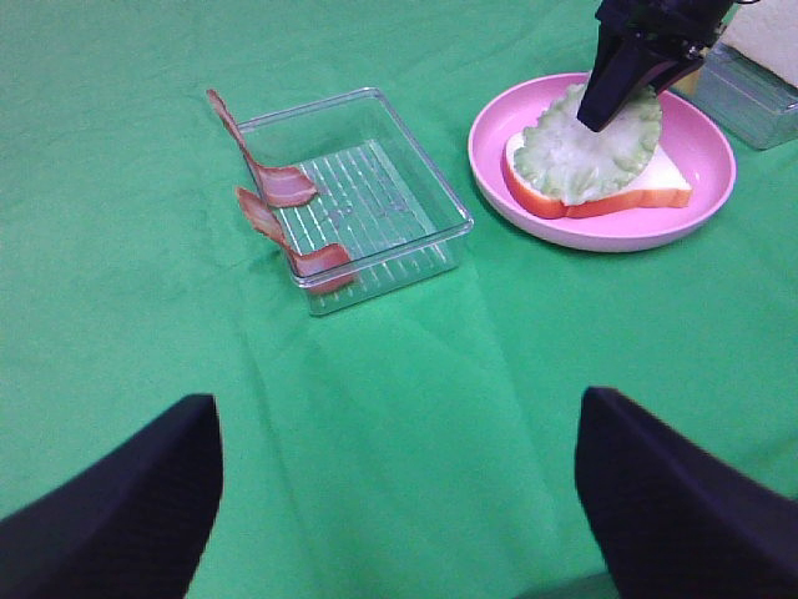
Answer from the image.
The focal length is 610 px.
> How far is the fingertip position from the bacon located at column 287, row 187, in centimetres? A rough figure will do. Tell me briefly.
Measured from the fingertips, the bacon located at column 287, row 187 is 43 cm away.
